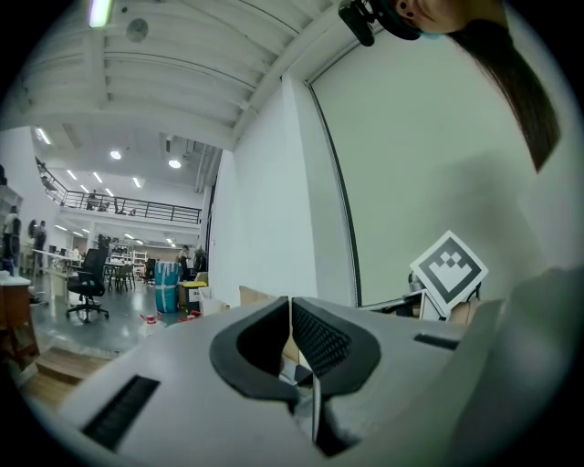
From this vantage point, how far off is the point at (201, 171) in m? It's about 5.43m away.
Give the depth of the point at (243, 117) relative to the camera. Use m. I'd say 1.36m.
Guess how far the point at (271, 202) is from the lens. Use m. Roughly 0.72m.
